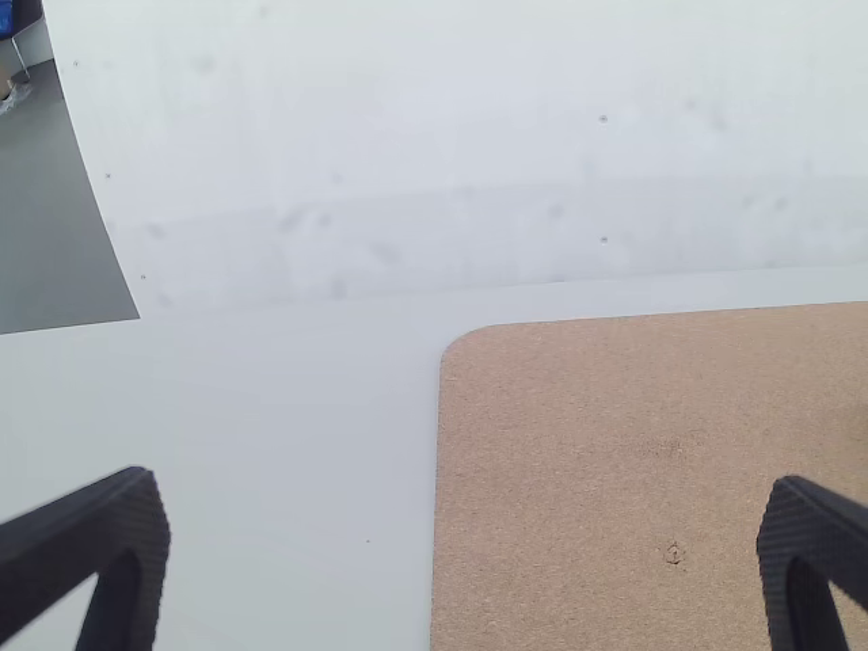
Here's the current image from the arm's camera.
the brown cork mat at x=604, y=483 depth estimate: 389 mm
